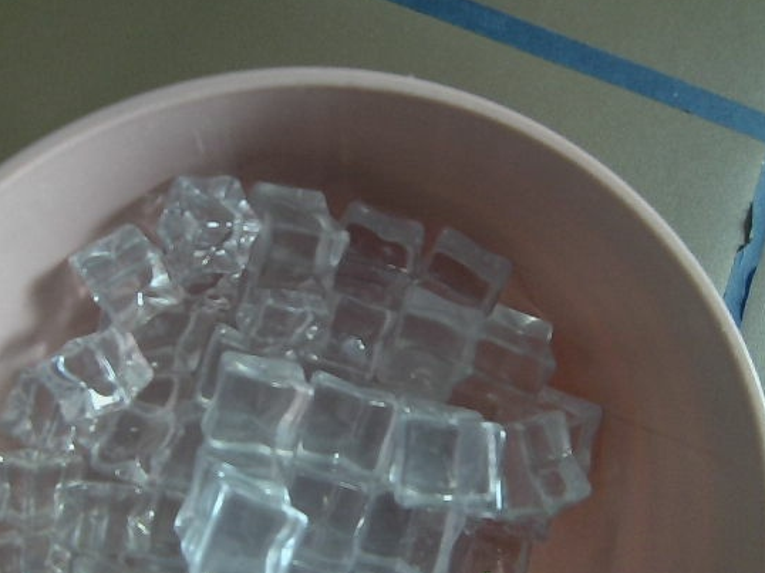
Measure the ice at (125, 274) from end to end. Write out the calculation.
Actual size ≈ 2.3 cm
Edge pixels: (103, 238), (151, 317)
Apparent size = √((151 - 103)² + (317 - 238)²) = 92 px
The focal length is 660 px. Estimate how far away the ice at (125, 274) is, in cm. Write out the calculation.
Depth = focal length · actual size / apparent size = 660 · 2.3 / 92 = 16.5 cm
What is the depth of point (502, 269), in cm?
18.1
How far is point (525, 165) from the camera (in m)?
0.144
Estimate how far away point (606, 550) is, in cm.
18.5
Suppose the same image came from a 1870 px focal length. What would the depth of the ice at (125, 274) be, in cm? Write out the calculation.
Depth = focal length · actual size / apparent size = 1870 · 2.3 / 92 = 46.8 cm
